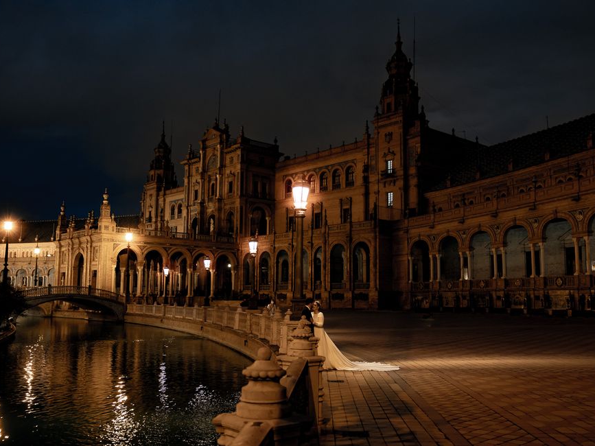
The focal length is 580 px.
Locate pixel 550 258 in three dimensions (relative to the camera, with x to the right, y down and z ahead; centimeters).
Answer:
(1749, 244, 3969)

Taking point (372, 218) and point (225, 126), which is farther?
point (225, 126)

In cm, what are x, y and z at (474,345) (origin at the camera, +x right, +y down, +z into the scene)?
(565, 391, 1833)

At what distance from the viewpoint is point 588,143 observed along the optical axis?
3965 cm

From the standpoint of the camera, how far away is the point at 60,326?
42.1 meters

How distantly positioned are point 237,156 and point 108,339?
3967 centimetres

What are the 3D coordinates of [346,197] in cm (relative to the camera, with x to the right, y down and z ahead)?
(512, -264, 6046)

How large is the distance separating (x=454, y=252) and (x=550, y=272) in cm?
896

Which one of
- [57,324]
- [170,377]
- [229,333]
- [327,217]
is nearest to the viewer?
[170,377]

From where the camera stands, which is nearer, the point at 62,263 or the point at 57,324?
the point at 57,324

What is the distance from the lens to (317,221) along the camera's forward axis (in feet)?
210

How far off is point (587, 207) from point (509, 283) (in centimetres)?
761

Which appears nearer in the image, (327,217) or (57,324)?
(57,324)

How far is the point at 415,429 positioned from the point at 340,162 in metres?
55.5

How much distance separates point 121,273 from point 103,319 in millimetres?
7428

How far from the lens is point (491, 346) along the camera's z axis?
17.8 metres

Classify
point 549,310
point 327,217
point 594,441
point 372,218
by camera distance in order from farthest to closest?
point 327,217
point 372,218
point 549,310
point 594,441

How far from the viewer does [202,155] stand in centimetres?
7227

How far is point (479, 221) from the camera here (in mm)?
41851

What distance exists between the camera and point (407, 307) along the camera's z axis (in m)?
48.2

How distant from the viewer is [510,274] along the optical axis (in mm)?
42316

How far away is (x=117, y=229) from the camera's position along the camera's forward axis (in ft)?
180

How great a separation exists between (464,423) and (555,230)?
34.9 m
